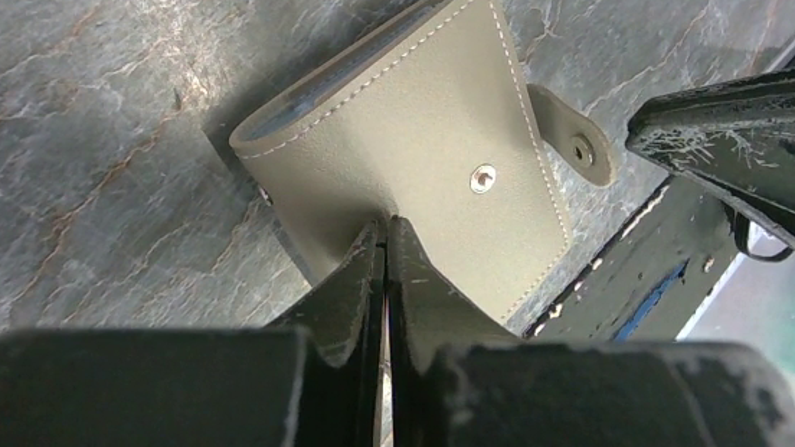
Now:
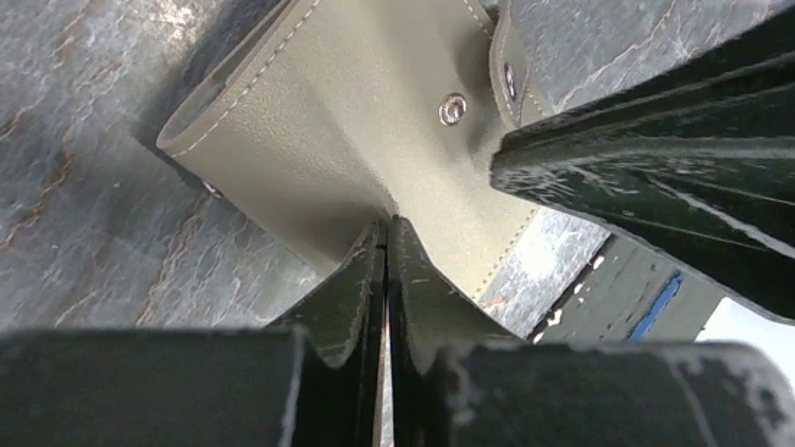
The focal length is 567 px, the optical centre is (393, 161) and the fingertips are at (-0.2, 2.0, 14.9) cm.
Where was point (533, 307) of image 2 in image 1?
[540, 298]
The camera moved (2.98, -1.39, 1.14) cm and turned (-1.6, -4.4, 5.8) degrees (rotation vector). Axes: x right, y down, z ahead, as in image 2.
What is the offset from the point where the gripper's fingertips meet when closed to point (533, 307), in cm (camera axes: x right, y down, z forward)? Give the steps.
Match in image 1: (540, 298)
Lens distortion: small
With the camera's turn undone = (540, 298) rotated by (1.6, 4.4, -5.8) degrees = (599, 266)
Parallax in x = 599 − 533 = 66 px
Pixels from centre = 599 − 393 = 206 px
Depth = (focal length × move right − pixels from centre × move ahead) ÷ parallax = (567 × 2.98 − 206 × 1.14) ÷ 66 = (1689.66 − 234.84) ÷ 66 = 1454.82 ÷ 66 = 22.0 cm
Right of the camera = (x − centre x) × depth ÷ focal length = (533 − 393) × 22.0 ÷ 567 = 5.4 cm
Down from the camera = (y − centre y) × depth ÷ focal length = (307 − 161) × 22.0 ÷ 567 = 5.7 cm
From the fingertips = (right, down, depth) − fingertips = (5.4, 5.7, 22.0) − (-0.2, 2.0, 14.9) = (5.6, 3.7, 7.1) cm
Between the fingers? no
